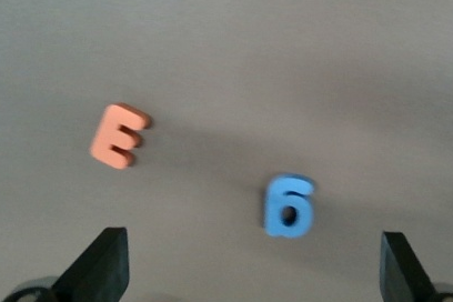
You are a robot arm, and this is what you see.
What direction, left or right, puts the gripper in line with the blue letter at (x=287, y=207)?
Right.
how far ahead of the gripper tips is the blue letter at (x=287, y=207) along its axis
Around 6.6 centimeters.
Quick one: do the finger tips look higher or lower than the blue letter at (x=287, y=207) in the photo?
Lower.
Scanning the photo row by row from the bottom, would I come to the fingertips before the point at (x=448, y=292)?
No.
